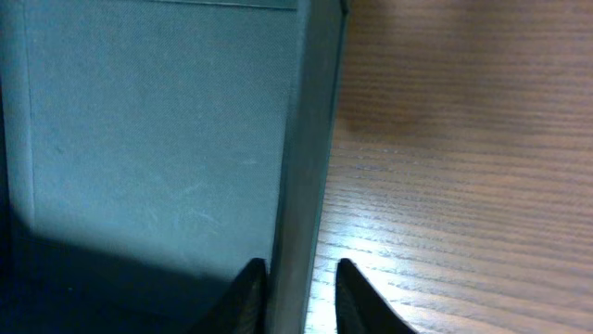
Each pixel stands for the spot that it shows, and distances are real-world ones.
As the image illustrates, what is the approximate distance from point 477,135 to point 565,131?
0.111 ft

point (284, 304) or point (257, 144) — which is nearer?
point (284, 304)

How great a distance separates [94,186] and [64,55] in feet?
0.241

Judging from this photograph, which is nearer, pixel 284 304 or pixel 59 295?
pixel 284 304

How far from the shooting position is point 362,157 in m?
0.144

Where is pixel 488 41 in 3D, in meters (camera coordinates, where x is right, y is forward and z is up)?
(0.080, 0.125, 0.053)

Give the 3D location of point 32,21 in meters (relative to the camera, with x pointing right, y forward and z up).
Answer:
(-0.145, 0.163, 0.080)

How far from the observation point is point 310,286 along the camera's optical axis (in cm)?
16.0

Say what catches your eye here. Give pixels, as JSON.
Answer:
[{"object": "thin wall", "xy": [296, 139]}]

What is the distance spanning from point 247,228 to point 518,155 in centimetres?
13.2

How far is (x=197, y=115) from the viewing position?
154mm

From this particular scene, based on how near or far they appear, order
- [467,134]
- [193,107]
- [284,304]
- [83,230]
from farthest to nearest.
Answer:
1. [83,230]
2. [193,107]
3. [467,134]
4. [284,304]

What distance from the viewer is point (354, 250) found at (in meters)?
0.153

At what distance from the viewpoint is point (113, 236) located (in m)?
0.177

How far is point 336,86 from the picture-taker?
0.139 metres

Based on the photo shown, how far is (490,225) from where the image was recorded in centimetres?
13.8

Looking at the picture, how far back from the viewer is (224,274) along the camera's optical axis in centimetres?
16.7

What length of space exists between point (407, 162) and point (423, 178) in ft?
0.035
